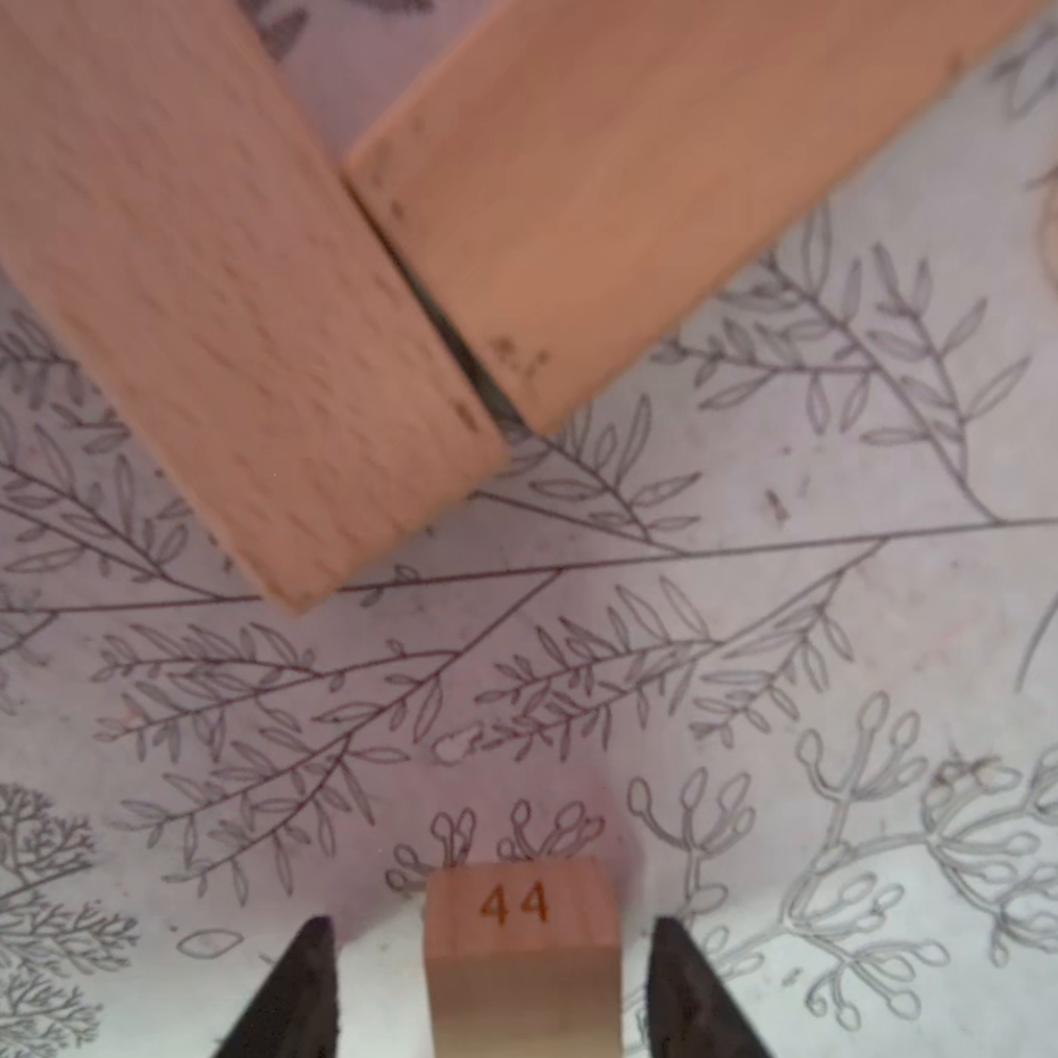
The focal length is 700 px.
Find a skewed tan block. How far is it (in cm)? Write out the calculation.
Position in the image: (42, 35)
Edge pixels: (4, 268), (269, 62)
Size in the image = √((269 - 4)² + (268 - 62)²) = 336 px
Actual size ≈ 2.9 cm
Distance = focal length × actual size / size in the image = 700 × 2.9 / 336 = 6.0 cm
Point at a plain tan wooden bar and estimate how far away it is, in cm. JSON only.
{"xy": [709, 52], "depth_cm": 6.0}
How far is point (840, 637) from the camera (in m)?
0.087
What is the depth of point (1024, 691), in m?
0.090
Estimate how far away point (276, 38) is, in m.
0.067
